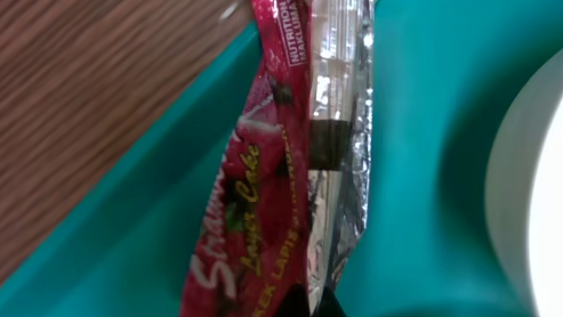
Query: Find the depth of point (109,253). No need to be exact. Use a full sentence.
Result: Point (109,253) appears at a camera distance of 13 centimeters.
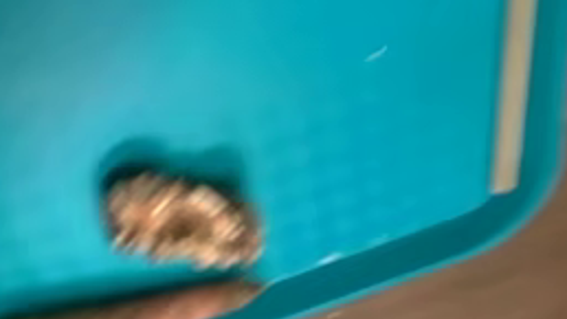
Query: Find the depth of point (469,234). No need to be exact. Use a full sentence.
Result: Point (469,234) appears at a camera distance of 37 centimeters.
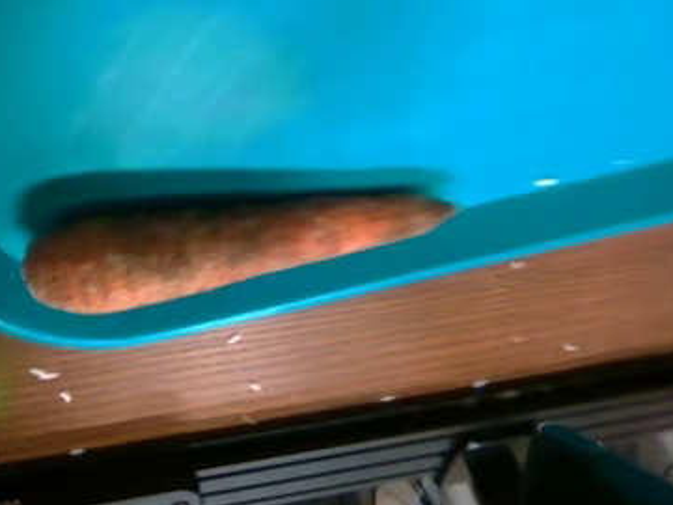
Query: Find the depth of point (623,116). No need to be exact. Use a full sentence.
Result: Point (623,116) appears at a camera distance of 20 centimeters.
